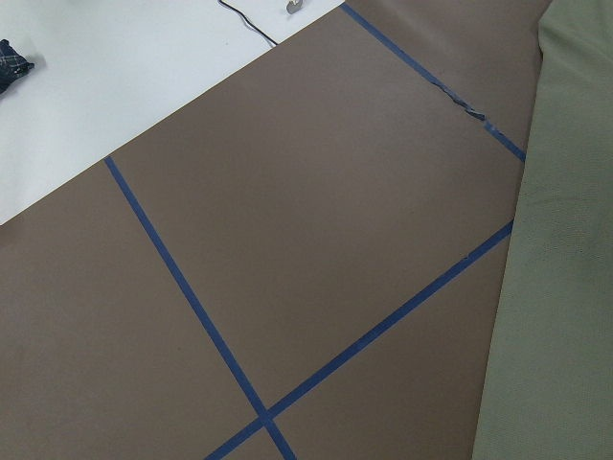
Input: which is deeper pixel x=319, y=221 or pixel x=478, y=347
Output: pixel x=319, y=221
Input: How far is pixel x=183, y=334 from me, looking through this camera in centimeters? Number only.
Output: 48.8
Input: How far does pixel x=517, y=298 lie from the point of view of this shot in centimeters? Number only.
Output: 45.3
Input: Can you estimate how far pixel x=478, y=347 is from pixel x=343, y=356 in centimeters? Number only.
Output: 13.4
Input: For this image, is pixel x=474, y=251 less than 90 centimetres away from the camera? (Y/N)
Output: Y.
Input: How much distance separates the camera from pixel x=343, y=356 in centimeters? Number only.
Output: 45.6
